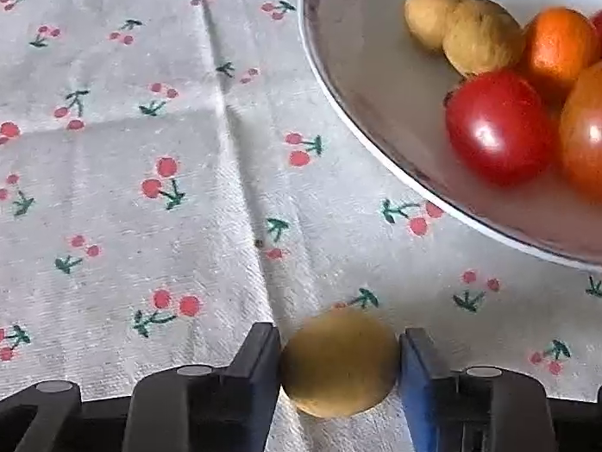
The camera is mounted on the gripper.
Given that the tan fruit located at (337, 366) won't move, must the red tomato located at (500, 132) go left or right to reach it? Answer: left
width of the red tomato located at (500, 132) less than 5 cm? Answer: yes
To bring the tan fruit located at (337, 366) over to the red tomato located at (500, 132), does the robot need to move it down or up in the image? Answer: up
